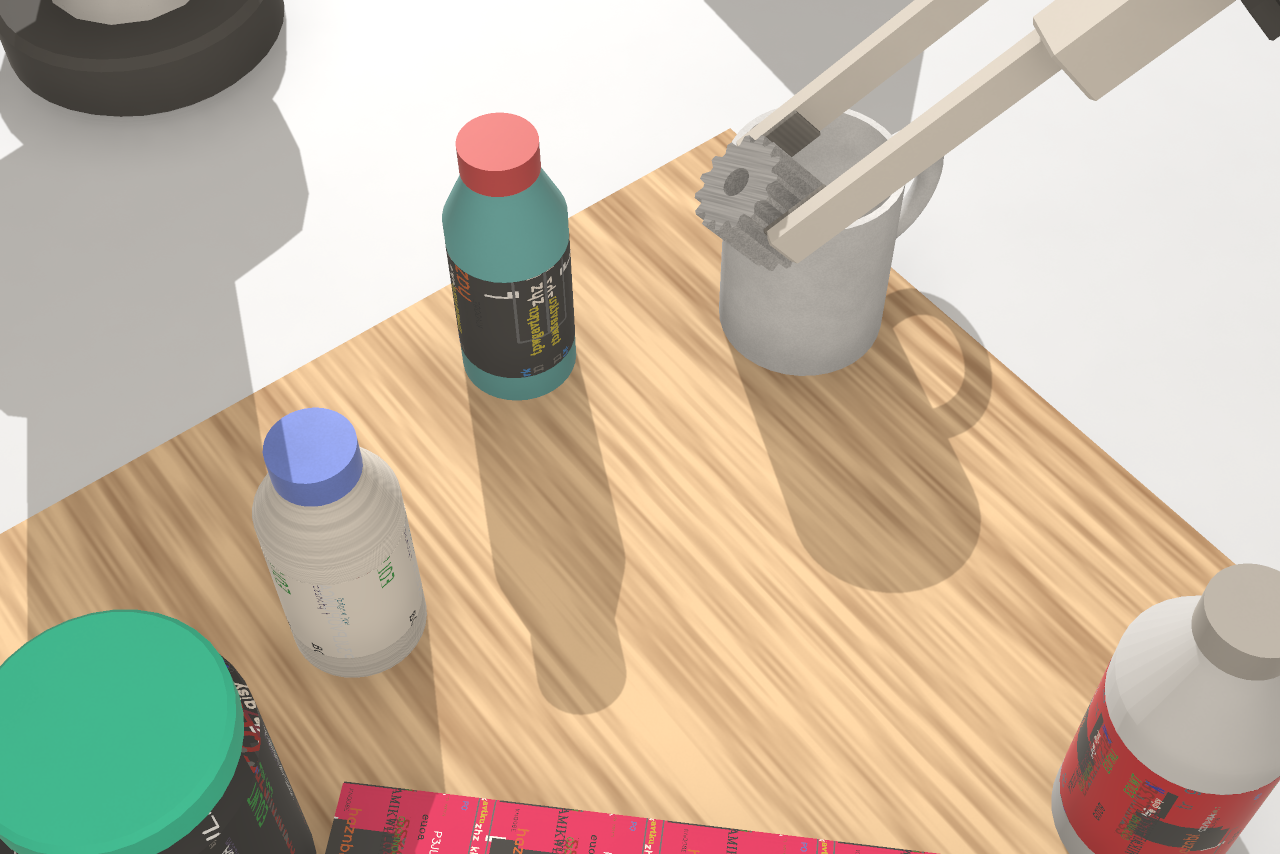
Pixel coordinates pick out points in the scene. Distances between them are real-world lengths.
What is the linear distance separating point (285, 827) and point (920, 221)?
1.288 ft

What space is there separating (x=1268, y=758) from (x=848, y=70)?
9.02 inches

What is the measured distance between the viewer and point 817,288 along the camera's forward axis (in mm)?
634

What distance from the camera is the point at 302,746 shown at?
0.580m

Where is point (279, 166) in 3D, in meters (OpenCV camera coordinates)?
(-0.166, -0.120, 0.753)

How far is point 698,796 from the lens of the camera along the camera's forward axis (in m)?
0.568

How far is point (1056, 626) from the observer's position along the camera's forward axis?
23.90 inches

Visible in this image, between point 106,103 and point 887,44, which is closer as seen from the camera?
point 887,44

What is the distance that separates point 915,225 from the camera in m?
0.729

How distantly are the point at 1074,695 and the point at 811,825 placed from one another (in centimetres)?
11.0

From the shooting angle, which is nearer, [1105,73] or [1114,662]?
[1105,73]

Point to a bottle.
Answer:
[509,261]

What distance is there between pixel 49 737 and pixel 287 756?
0.141 metres

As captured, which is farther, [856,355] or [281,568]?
[856,355]

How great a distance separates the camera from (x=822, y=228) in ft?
1.364

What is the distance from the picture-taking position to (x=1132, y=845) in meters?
0.520

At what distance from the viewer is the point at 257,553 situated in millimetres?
628

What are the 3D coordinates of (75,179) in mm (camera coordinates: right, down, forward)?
(-259, -113, 749)
